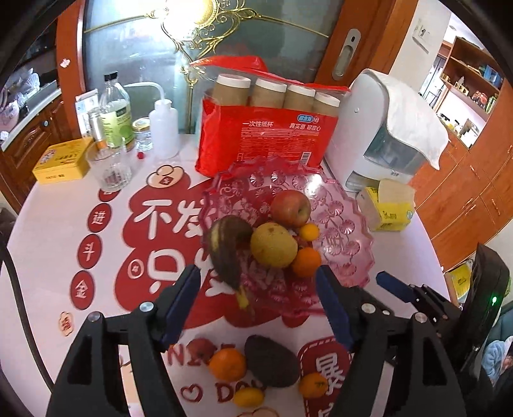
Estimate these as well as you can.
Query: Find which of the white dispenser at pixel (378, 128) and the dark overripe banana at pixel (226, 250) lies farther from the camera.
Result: white dispenser
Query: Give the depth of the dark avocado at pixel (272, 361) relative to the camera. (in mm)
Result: 177
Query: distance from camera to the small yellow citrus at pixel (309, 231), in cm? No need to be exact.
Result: 32
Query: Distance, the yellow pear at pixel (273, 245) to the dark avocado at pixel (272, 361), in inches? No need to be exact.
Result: 6
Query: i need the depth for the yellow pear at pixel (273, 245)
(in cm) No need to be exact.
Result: 24
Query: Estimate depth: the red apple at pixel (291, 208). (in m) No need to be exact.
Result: 0.30
